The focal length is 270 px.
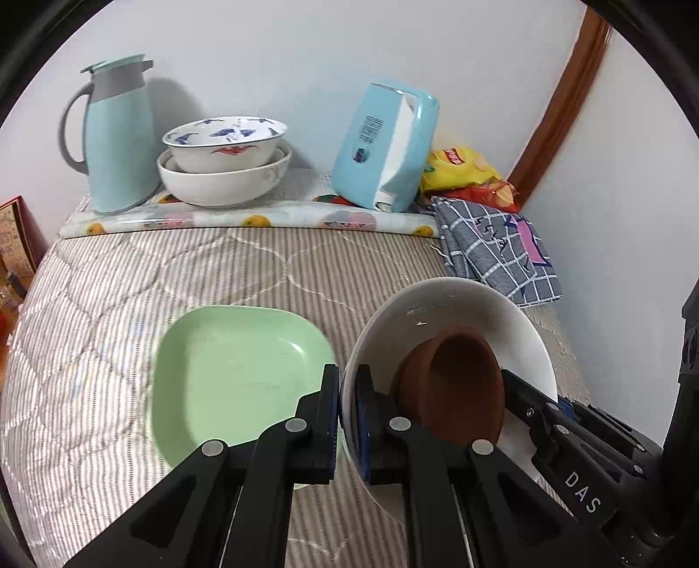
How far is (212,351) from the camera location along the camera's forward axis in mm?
205

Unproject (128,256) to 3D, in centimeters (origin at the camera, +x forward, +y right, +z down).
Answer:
(25.1, -27.0, -5.9)

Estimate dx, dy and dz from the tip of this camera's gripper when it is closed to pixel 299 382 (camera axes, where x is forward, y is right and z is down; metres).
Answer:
(0.087, -0.038, 0.032)

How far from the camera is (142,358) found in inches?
7.72

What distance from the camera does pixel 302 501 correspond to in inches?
6.62

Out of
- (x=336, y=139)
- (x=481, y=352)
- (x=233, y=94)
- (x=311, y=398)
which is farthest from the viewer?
(x=336, y=139)

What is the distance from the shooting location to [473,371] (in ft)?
0.415

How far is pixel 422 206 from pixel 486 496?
46.6 centimetres

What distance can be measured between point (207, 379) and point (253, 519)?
179 mm

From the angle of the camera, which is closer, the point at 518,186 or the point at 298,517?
the point at 298,517

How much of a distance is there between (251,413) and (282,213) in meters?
0.242

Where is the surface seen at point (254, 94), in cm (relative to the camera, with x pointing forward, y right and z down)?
(32.5, -14.9, -34.6)

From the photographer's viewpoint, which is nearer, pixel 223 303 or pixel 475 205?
pixel 223 303

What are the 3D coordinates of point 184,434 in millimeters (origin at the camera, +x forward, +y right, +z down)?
(158, -120, 97)

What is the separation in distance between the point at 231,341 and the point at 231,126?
362 mm

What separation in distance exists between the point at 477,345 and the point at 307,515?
0.178 meters

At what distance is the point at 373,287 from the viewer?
12.56 inches

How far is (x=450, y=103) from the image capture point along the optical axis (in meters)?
0.395

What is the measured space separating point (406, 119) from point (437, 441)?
35.4cm

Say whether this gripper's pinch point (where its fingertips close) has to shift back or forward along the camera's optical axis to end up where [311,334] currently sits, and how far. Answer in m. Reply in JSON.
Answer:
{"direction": "forward", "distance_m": 0.089}

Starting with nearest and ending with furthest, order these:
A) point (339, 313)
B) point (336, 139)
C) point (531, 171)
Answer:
point (339, 313) → point (336, 139) → point (531, 171)

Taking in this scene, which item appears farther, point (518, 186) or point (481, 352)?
point (518, 186)

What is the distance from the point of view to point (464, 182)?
17.00 inches

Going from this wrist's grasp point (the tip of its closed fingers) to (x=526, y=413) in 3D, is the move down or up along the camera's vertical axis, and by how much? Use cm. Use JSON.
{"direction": "down", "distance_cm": 2.2}

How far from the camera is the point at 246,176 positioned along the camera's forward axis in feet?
0.888

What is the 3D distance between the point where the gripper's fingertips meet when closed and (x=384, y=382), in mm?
20

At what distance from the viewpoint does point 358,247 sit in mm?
356
